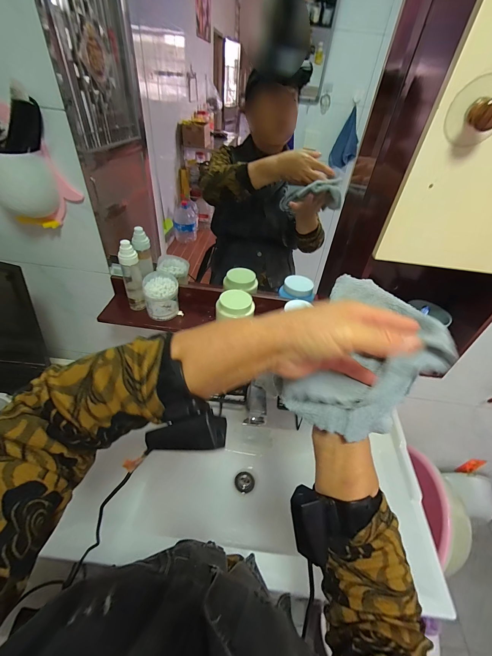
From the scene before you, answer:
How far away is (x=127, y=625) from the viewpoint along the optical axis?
21.4cm

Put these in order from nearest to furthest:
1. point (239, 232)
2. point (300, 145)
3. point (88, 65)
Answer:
point (239, 232), point (88, 65), point (300, 145)

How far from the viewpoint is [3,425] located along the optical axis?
226 millimetres

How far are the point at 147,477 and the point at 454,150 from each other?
805 mm

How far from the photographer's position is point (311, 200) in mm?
710

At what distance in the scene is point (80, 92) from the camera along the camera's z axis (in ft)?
4.118

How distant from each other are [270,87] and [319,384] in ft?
3.141

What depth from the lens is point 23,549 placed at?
0.191 m

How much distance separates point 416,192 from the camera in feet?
1.126

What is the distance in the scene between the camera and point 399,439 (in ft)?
2.424

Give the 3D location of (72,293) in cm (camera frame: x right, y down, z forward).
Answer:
(-45.7, -9.2, 73.5)

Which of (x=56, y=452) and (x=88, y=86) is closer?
(x=56, y=452)

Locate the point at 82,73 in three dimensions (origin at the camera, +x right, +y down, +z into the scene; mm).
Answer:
(-729, -1136, 1243)

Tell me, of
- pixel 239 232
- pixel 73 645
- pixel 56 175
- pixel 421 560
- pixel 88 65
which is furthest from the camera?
pixel 88 65

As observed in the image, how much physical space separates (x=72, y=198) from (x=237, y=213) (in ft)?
2.009

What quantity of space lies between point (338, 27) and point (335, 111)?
0.362m

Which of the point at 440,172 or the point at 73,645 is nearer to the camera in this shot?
the point at 73,645

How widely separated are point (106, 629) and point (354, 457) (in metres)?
0.252

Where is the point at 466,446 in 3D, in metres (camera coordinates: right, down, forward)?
(0.820, 0.439, 1.037)

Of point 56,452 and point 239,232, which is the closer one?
point 56,452

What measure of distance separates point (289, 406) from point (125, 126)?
6.620 ft

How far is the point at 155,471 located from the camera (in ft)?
2.233

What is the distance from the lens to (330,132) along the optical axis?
1814mm
